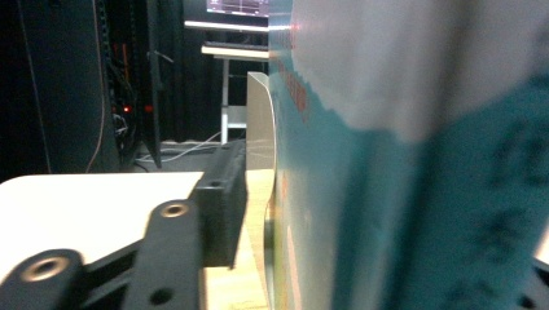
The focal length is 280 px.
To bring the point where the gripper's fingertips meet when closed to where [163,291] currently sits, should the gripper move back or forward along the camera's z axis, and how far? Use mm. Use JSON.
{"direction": "back", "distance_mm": 59}

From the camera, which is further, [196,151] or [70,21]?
[196,151]

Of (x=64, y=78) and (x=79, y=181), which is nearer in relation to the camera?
(x=79, y=181)

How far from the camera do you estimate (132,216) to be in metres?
0.324

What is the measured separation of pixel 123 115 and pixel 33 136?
0.515m

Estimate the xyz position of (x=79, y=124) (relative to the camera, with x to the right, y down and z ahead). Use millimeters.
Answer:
(-823, -128, 1181)

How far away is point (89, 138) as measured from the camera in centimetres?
120.9

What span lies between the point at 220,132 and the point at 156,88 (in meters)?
0.658

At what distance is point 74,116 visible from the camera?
1.167 meters

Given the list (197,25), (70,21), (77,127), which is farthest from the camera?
(197,25)

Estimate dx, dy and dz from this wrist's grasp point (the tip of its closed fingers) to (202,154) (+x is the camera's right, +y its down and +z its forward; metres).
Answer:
(-0.506, -0.009, 1.852)

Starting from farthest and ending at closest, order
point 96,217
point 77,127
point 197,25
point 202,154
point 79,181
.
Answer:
1. point 202,154
2. point 197,25
3. point 77,127
4. point 79,181
5. point 96,217

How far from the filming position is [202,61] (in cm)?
179.6

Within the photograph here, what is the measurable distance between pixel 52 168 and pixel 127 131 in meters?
0.462

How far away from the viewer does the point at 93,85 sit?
114.1cm

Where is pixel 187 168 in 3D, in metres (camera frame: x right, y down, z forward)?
(-0.528, 0.085, 1.718)

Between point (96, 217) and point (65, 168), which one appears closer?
point (96, 217)

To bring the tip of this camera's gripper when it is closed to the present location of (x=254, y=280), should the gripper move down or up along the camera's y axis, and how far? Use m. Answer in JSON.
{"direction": "down", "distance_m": 0.106}

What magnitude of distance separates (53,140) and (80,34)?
18.08 inches

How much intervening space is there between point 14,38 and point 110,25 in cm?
66.7

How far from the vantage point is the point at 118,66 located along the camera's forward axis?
1701mm

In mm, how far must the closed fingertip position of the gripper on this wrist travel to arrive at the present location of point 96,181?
377

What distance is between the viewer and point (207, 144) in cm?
200.1

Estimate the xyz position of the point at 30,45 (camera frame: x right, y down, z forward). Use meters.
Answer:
(-0.916, -0.412, 1.050)

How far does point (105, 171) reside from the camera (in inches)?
51.60

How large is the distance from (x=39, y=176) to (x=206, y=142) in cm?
162.4

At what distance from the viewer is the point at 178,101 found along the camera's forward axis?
1.867 meters
